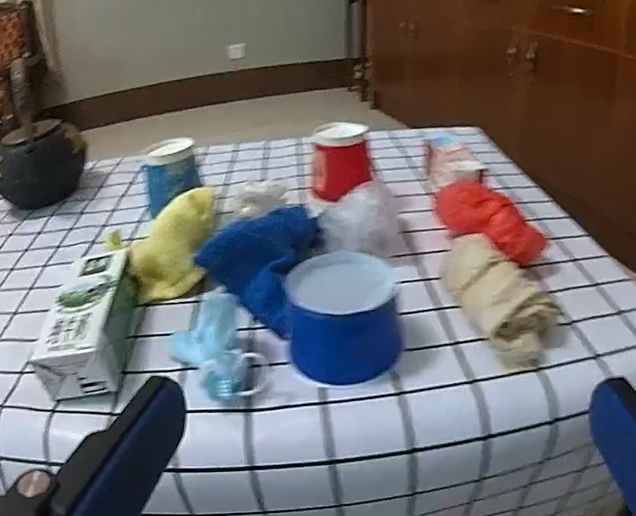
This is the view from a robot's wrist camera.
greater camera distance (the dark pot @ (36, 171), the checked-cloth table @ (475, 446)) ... The dark pot
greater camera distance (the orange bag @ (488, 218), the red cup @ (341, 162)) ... The red cup
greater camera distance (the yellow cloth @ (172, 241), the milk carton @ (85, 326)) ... The yellow cloth
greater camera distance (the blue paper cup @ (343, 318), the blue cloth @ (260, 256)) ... The blue cloth
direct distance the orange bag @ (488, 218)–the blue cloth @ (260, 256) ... 18.4 centimetres
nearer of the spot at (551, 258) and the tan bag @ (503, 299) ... The tan bag @ (503, 299)
